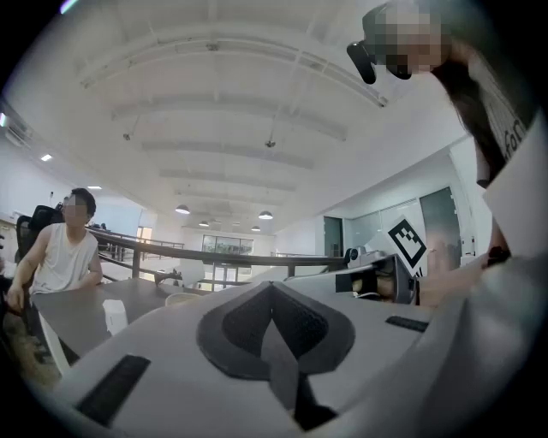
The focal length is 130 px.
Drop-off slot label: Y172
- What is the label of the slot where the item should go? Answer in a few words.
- Slot Y172
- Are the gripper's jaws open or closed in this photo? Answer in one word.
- Closed
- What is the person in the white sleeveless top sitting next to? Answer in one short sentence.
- The person is sitting next to a grey table.
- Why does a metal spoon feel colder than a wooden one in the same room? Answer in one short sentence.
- Metal conducts heat away from your hand faster than wood does.
- Determine whether the spot at (181,298) is located at a distance greater than 20 cm from the camera. (yes/no)
- yes
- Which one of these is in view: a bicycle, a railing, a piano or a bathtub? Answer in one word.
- Railing
